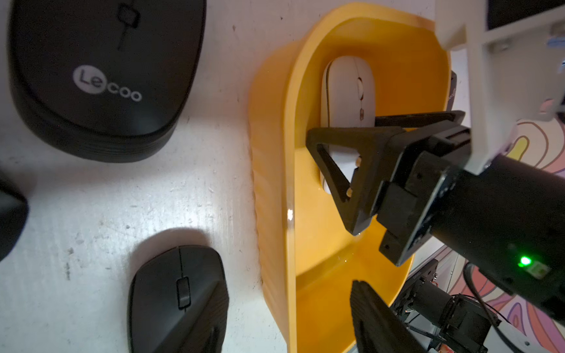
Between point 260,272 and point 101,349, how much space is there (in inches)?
4.39

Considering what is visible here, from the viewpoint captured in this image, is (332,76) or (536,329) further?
(536,329)

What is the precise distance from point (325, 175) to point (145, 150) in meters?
0.11

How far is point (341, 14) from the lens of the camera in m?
0.10

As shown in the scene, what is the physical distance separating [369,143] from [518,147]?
0.64 metres

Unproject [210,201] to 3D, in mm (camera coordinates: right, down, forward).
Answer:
(-50, 16, 153)

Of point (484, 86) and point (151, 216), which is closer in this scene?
point (484, 86)

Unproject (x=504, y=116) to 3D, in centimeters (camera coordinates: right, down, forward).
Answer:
(10.3, -2.6, 9.8)

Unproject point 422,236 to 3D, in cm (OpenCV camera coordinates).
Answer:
(8.1, 3.3, 12.5)

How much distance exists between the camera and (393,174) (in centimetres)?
11.2

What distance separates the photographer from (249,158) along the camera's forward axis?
16.0 centimetres

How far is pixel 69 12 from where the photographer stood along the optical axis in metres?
0.08

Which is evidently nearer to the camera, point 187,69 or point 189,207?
point 187,69

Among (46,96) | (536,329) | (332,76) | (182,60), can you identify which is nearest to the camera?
(46,96)

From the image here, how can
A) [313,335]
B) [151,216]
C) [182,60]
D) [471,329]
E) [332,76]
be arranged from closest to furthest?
[182,60] → [151,216] → [332,76] → [313,335] → [471,329]

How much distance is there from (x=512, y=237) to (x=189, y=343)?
5.54 inches

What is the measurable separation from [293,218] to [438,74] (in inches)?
6.38

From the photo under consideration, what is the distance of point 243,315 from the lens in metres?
0.20

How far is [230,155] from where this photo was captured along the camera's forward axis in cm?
15.1

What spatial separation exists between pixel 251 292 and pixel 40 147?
0.559ft

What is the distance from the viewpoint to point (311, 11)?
154 mm

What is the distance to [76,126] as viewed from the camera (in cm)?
8.4

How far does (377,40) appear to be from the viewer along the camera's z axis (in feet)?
0.47
